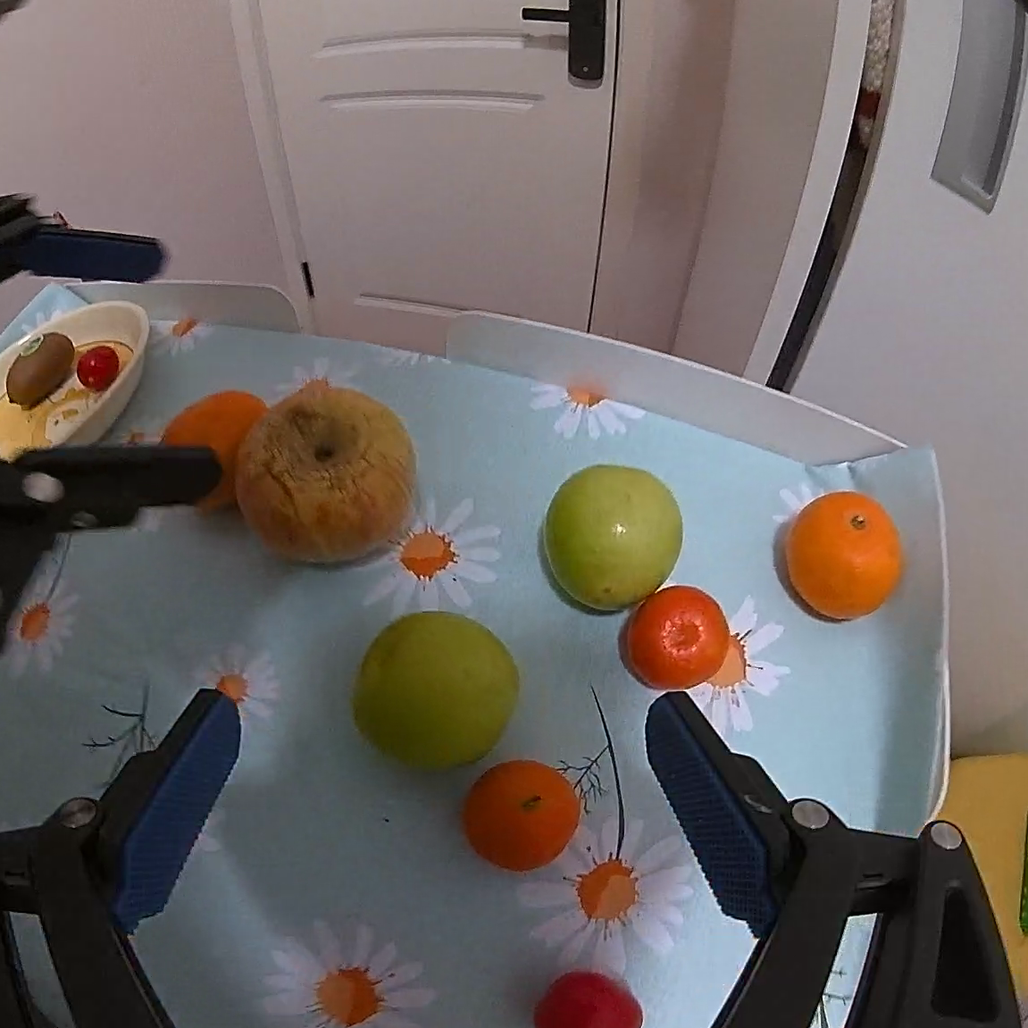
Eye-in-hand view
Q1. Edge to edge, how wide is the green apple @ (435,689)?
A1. About 49 mm

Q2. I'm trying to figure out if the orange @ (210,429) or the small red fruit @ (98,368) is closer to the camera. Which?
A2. The orange

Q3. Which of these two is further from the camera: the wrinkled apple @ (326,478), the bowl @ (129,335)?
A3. The bowl

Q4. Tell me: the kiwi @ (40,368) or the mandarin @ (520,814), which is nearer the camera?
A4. The mandarin

